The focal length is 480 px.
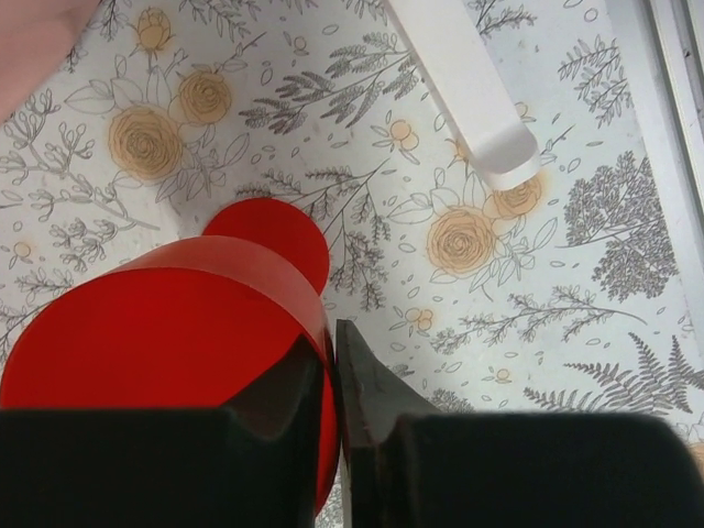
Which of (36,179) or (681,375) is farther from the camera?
(681,375)

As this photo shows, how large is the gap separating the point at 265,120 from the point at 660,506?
247 mm

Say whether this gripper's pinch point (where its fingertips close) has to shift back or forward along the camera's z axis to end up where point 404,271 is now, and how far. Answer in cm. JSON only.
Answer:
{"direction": "forward", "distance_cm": 13.0}

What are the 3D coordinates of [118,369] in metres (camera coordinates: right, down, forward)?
(-0.068, 0.030, 0.134)

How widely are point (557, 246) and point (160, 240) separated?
22.8cm

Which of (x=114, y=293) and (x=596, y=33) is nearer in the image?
(x=114, y=293)

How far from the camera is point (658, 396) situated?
0.315 metres

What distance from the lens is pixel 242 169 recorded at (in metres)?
0.257

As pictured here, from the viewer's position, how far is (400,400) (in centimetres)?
8.4

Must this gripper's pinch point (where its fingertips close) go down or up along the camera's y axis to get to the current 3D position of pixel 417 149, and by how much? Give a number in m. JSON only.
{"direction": "up", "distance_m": 0.082}

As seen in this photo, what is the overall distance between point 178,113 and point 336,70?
0.085m

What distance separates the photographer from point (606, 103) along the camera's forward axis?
25.8 cm

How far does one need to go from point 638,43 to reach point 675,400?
8.82 inches

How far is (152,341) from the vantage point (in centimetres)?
14.0

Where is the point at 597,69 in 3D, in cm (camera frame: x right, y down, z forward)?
(12.8, -10.1, 25.2)

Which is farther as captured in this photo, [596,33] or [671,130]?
[671,130]

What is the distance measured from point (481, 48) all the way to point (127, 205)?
0.201m

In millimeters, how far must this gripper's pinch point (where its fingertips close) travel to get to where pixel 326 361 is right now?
40

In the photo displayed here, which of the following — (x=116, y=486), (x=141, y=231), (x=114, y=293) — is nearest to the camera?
(x=116, y=486)

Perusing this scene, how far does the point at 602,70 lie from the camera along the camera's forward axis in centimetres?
25.2

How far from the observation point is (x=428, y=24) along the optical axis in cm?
22.6

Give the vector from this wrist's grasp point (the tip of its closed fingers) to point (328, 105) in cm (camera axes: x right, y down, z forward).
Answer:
(-0.6, -10.3, 10.1)

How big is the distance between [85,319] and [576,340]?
277mm

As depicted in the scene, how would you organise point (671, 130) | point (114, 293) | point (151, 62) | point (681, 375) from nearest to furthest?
point (114, 293), point (151, 62), point (671, 130), point (681, 375)

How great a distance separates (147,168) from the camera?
0.254 metres

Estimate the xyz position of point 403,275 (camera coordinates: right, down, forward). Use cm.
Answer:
(2.9, 0.7, 28.0)

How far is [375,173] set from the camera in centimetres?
26.2
